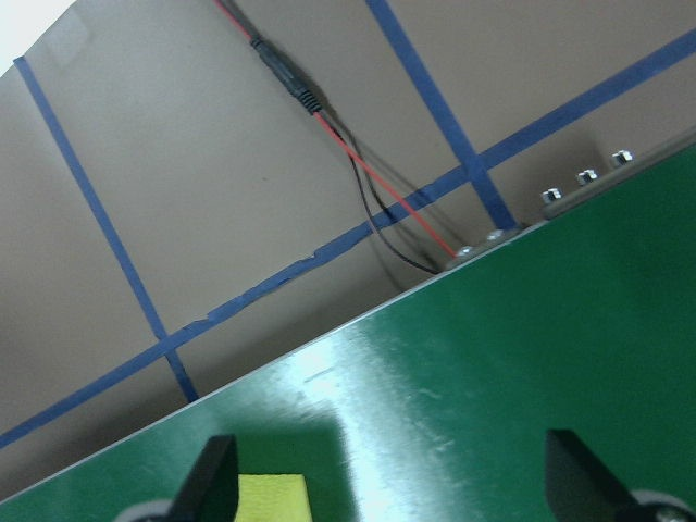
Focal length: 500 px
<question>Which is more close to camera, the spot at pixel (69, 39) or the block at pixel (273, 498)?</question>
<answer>Going with the block at pixel (273, 498).</answer>
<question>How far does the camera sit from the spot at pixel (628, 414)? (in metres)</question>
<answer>0.197 m.</answer>
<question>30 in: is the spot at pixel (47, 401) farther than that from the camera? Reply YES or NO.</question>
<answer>NO</answer>
